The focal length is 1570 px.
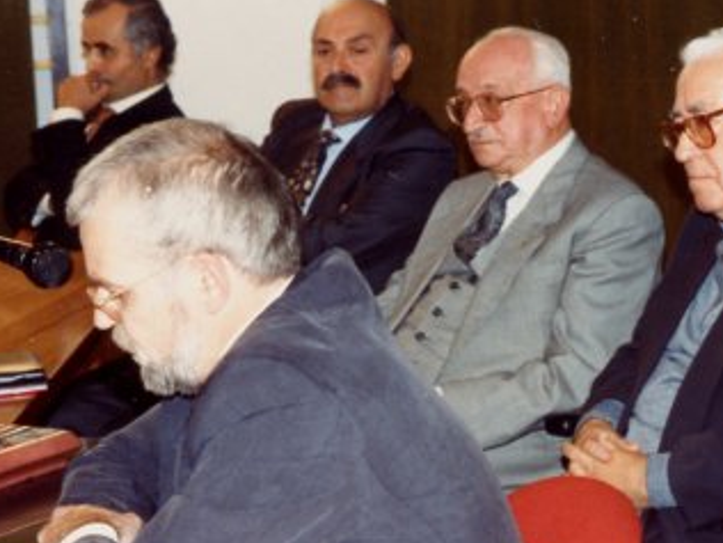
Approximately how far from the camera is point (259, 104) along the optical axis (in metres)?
5.70

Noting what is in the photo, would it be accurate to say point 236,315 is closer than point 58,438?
Yes

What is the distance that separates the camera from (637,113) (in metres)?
4.51

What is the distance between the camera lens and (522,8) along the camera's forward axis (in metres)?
4.70

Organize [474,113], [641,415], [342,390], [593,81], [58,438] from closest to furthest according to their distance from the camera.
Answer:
1. [342,390]
2. [58,438]
3. [641,415]
4. [474,113]
5. [593,81]

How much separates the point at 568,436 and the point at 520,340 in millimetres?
250

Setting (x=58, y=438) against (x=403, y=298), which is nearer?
(x=58, y=438)

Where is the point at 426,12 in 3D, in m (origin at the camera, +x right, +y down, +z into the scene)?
(0.21, -0.81, 4.98)

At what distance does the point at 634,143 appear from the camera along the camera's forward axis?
451 centimetres

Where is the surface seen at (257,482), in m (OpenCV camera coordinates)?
(-0.11, 0.23, 1.70)

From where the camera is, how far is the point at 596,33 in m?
4.54

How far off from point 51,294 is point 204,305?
1911 mm

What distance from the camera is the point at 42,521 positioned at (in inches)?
87.1

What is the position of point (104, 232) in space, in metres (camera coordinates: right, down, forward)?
(-0.31, -0.05, 1.92)

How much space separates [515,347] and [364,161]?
1.17m

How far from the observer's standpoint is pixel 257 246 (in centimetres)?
193

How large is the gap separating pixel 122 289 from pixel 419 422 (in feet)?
1.32

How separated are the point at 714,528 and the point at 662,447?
208mm

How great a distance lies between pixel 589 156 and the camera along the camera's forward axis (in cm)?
345

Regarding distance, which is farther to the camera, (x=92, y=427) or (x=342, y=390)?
(x=92, y=427)

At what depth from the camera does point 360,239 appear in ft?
13.4

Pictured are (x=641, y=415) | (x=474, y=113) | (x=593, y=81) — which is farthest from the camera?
(x=593, y=81)

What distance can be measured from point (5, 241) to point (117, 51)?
3033 millimetres
